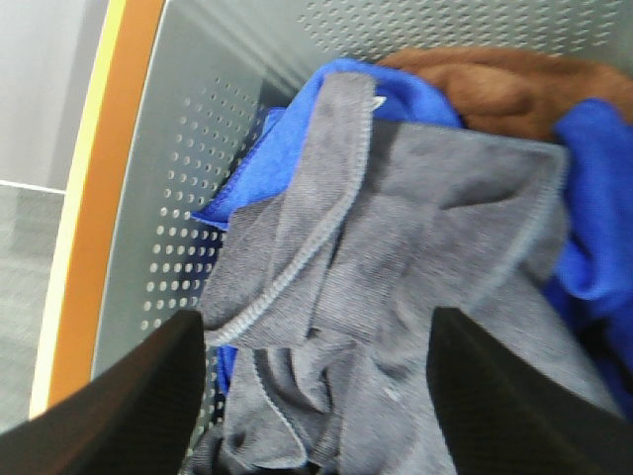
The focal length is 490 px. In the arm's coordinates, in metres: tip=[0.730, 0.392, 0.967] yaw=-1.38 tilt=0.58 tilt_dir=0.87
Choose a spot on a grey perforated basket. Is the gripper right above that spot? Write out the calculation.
Grey perforated basket: at (189, 197)
Going straight down, the gripper lands at: (397, 305)
Gap right in the image ≈ -0.123 m
Gap up in the image ≈ 0.053 m
Image right, in the arm's axes = (cos(yaw), sin(yaw)) = (cos(-1.38), sin(-1.38)) = (0.190, -0.982)
Image up, in the arm's axes = (-sin(yaw), cos(yaw)) = (0.982, 0.190)
Move = gap right * image right + gap up * image up = -0.123 * (0.190, -0.982) + 0.053 * (0.982, 0.190) = (0.029, 0.131) m
Goal = tip + move = (0.730, 0.392) + (0.029, 0.131) = (0.759, 0.523) m
Distance to move = sqrt(0.029^2 + 0.131^2) = 0.134 m
Lined up (within 0.02 m)? 0.134 >= 0.02, so no
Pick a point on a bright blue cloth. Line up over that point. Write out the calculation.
Bright blue cloth: at (593, 197)
Going straight down, the gripper lands at: (397, 305)
Gap right in the image ≈ 0.083 m
Gap up in the image ≈ 0.051 m
Image right, in the arm's axes = (cos(yaw), sin(yaw)) = (cos(-1.38), sin(-1.38)) = (0.190, -0.982)
Image up, in the arm's axes = (-sin(yaw), cos(yaw)) = (0.982, 0.190)
Move = gap right * image right + gap up * image up = 0.083 * (0.190, -0.982) + 0.051 * (0.982, 0.190) = (0.066, -0.072) m
Goal = tip + move = (0.730, 0.392) + (0.066, -0.072) = (0.796, 0.320) m
Distance to move = sqrt(0.066^2 + (-0.072)^2) = 0.098 m
Lined up before moving (within 0.02 m)? 0.098 >= 0.02, so no
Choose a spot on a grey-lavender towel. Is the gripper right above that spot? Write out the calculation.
Grey-lavender towel: at (396, 277)
Going straight down, the gripper lands at: (397, 305)
Gap right in the image ≈ -0.003 m
Gap up in the image ≈ 0.012 m
Image right, in the arm's axes = (cos(yaw), sin(yaw)) = (cos(-1.38), sin(-1.38)) = (0.190, -0.982)
Image up, in the arm's axes = (-sin(yaw), cos(yaw)) = (0.982, 0.190)
Move = gap right * image right + gap up * image up = -0.003 * (0.190, -0.982) + 0.012 * (0.982, 0.190) = (0.011, 0.005) m
Goal = tip + move = (0.730, 0.392) + (0.011, 0.005) = (0.741, 0.397) m
Distance to move = sqrt(0.011^2 + 0.005^2) = 0.012 m
Lined up (within 0.02 m)? 0.012 < 0.02, so yes
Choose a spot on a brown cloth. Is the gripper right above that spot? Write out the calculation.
Brown cloth: at (496, 85)
Going straight down, the gripper lands at: (397, 305)
Gap right in the image ≈ 0.040 m
Gap up in the image ≈ 0.124 m
Image right, in the arm's axes = (cos(yaw), sin(yaw)) = (cos(-1.38), sin(-1.38)) = (0.190, -0.982)
Image up, in the arm's axes = (-sin(yaw), cos(yaw)) = (0.982, 0.190)
Move = gap right * image right + gap up * image up = 0.040 * (0.190, -0.982) + 0.124 * (0.982, 0.190) = (0.129, -0.016) m
Goal = tip + move = (0.730, 0.392) + (0.129, -0.016) = (0.859, 0.376) m
Distance to move = sqrt(0.129^2 + (-0.016)^2) = 0.130 m
Lined up (within 0.02 m)? 0.130 >= 0.02, so no
